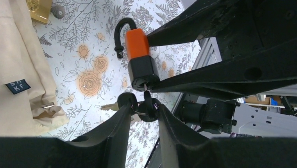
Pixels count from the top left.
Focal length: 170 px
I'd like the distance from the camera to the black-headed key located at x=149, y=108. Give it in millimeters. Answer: Close to 133 millimeters.
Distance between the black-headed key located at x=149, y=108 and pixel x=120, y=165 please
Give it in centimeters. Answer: 5.3 centimeters or so.
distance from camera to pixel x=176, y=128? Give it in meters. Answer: It's roughly 0.087 meters from the lens.
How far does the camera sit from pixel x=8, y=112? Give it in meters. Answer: Looks like 0.176 meters.
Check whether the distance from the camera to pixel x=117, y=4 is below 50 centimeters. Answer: yes
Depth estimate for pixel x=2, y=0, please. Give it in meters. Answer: 0.173 meters or so.
